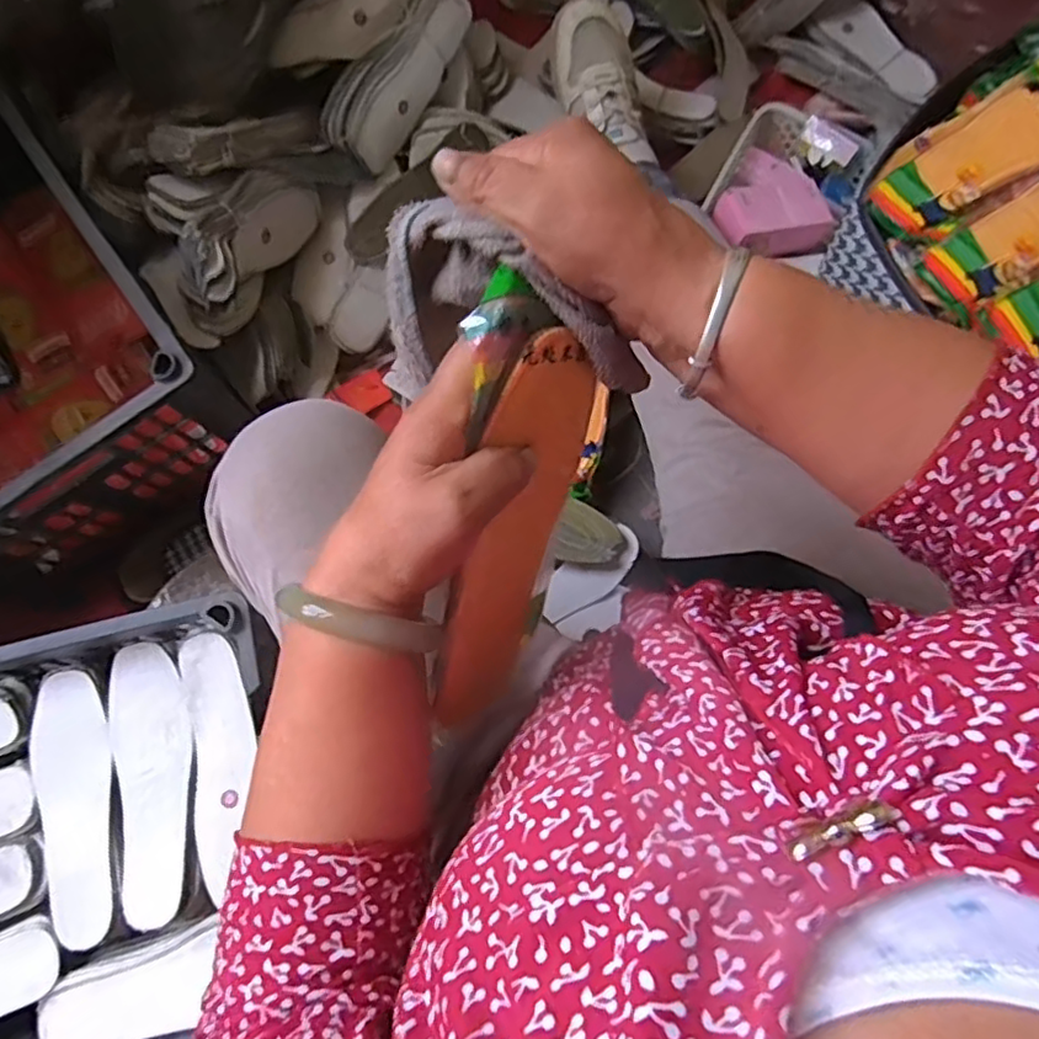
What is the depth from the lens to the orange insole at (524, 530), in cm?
34.4
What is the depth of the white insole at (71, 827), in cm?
59.5
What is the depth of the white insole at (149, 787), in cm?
59.3
